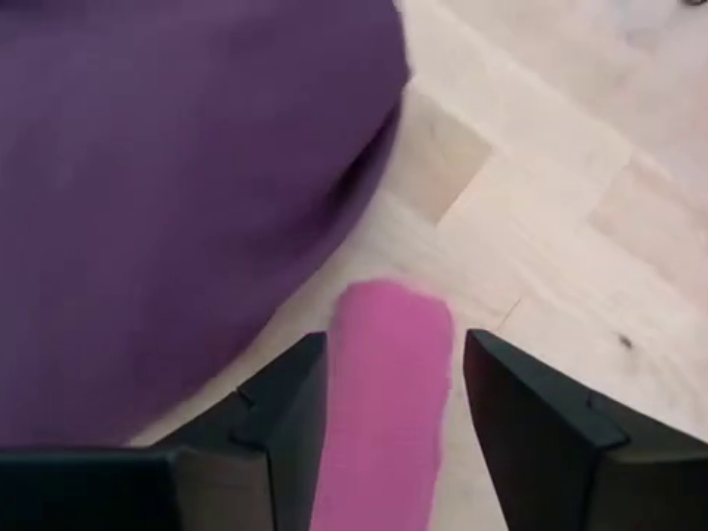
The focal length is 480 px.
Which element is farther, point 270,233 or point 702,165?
point 702,165

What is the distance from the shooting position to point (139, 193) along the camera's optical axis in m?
0.130

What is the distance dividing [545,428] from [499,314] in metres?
0.144

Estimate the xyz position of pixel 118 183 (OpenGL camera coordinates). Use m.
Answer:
(-0.064, 0.022, -0.130)

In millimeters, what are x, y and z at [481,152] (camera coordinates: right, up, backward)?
(59, 53, -225)

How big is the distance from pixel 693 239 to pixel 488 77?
0.410ft

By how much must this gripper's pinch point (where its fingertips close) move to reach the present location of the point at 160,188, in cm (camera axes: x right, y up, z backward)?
(-6.3, 4.1, -2.3)

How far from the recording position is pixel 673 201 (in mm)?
236

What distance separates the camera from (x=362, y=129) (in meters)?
0.170

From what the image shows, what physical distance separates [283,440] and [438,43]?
0.731 feet

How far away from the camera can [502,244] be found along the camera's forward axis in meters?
0.217

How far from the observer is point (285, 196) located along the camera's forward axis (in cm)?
15.2

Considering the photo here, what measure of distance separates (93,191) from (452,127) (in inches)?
6.22

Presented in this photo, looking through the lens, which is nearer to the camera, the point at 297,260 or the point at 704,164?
the point at 297,260

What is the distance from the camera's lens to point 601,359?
0.207 m

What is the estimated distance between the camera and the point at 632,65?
0.822 ft

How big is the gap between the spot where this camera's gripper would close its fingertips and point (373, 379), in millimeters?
68

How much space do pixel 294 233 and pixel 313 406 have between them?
81 millimetres

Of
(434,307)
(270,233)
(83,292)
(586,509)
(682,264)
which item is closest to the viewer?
(586,509)

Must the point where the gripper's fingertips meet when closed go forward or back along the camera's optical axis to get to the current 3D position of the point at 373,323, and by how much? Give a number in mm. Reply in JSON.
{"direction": "forward", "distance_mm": 72}

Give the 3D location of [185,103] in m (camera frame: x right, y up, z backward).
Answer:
(-0.048, 0.046, -0.136)

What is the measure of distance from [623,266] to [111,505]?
23.4cm

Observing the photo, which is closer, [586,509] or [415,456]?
[586,509]

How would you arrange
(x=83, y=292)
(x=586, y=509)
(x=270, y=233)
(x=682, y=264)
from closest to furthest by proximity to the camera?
1. (x=586, y=509)
2. (x=83, y=292)
3. (x=270, y=233)
4. (x=682, y=264)

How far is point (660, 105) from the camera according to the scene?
0.243 meters

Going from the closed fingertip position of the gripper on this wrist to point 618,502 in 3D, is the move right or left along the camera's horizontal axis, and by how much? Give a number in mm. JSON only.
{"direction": "right", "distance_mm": 21}

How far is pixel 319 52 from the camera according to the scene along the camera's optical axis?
15.8 centimetres
